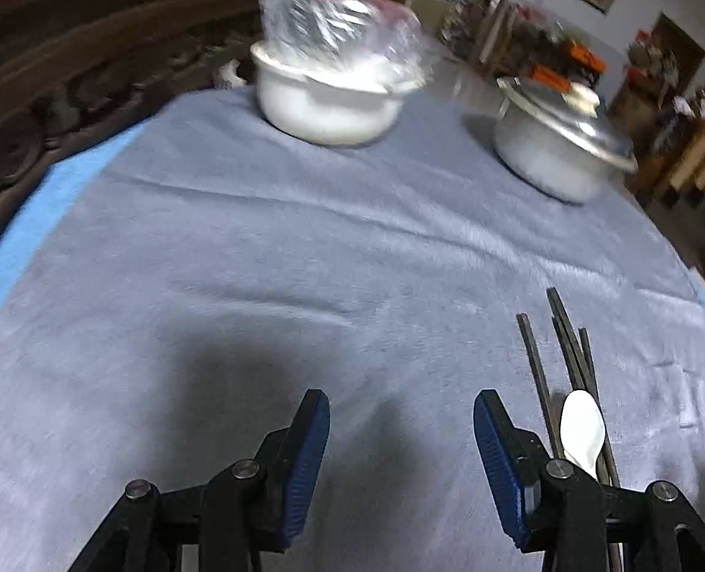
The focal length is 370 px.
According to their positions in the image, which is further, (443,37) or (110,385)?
(443,37)

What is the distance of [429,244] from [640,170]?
3354 millimetres

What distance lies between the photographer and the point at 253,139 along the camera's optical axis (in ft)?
1.13

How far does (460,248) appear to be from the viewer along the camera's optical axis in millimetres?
301

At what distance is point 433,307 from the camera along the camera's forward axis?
25.2cm

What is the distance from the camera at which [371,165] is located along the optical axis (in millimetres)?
356

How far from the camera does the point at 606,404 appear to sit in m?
0.22

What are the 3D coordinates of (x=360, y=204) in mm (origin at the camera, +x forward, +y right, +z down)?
(310, 6, -69)

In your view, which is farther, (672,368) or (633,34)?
(633,34)

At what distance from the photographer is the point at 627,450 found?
0.651 feet

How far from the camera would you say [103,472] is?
13.6cm

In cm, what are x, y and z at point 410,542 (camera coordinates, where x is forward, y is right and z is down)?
(14.8, 2.5, 12.5)

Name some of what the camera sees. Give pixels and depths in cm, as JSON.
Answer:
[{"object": "lidded metal pot", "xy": [555, 144], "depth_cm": 36.7}, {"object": "chopsticks", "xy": [566, 348], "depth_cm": 25.1}, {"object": "white bowl", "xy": [326, 101], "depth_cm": 31.5}, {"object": "grey cloth", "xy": [254, 264], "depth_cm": 24.3}, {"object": "white spoon", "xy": [582, 433], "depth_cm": 19.1}]

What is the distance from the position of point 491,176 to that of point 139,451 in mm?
434

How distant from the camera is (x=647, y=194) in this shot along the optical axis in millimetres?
2317

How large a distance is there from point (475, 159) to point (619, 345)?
0.28m

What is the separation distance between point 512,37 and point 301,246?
437.7 centimetres

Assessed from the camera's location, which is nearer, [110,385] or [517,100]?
[110,385]
